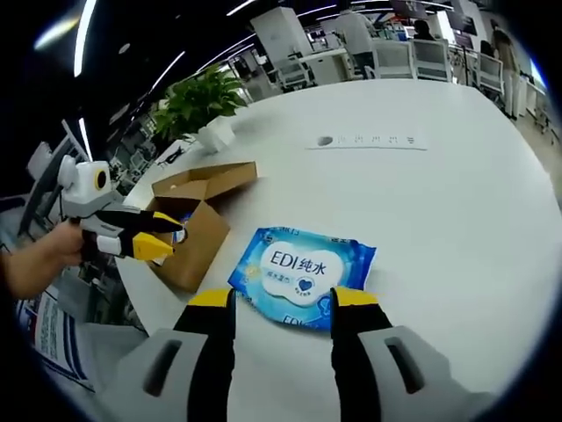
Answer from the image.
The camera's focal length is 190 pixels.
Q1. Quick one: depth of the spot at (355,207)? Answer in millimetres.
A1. 283 mm

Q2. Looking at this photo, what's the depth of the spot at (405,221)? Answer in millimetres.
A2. 229 mm

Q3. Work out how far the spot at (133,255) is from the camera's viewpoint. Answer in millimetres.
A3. 156 mm

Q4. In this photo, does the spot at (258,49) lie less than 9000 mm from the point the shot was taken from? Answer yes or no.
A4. Yes

